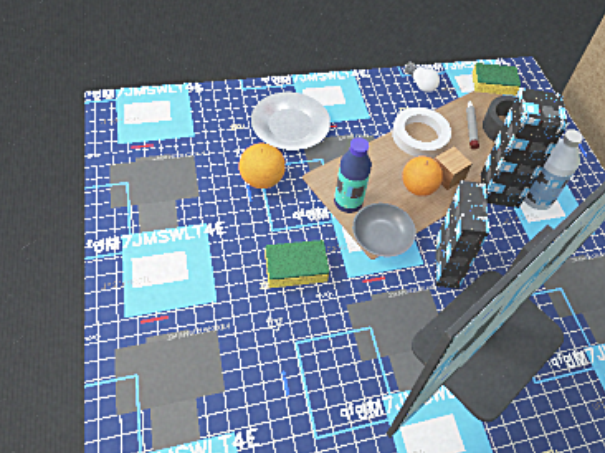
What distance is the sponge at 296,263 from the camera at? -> 0.984 meters.
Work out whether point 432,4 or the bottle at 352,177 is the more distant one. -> Point 432,4.
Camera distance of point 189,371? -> 0.916 meters.
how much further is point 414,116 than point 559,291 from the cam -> 0.183 meters.
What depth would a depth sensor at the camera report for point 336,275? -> 1.013 meters.
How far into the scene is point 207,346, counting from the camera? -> 0.938 meters.
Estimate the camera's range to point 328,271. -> 0.978 meters.
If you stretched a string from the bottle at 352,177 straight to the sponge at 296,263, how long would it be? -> 0.168 meters.
